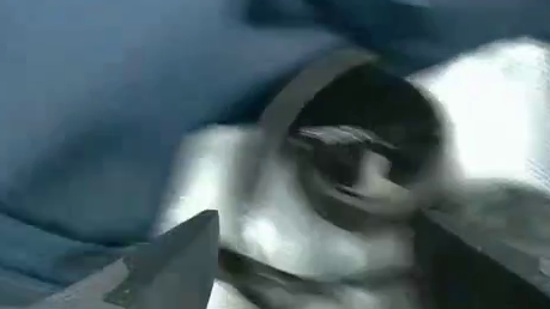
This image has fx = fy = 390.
How far away does the spot at (x=491, y=261) sit from the point where this was shot? Approximately 7.1 centimeters.
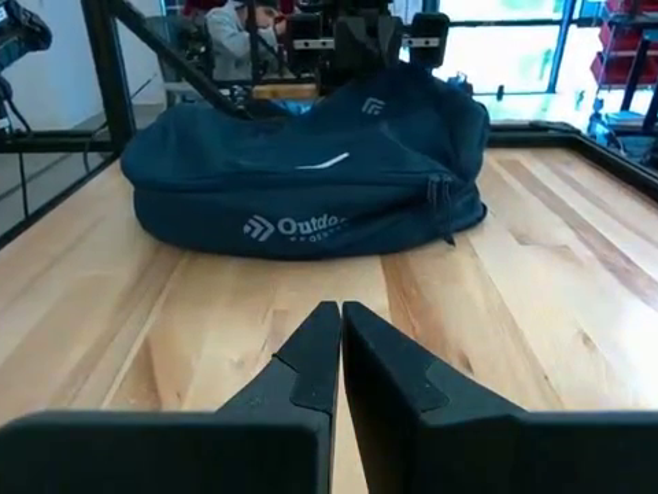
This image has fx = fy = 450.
How far away does the spot at (x=481, y=372) sit from the point where this was shot? Approximately 29.7 centimeters.
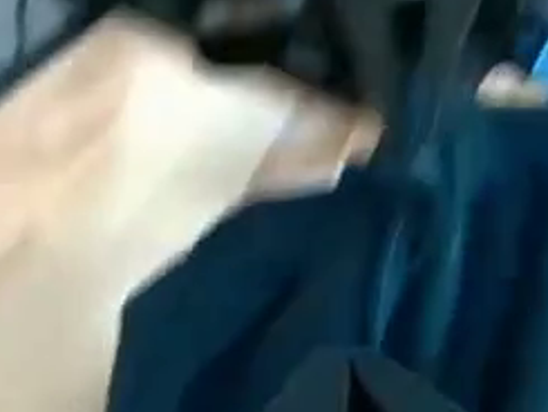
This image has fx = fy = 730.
How far away does the spot at (x=537, y=191) sit from the point where this was shot? Approximately 27.9 centimeters.
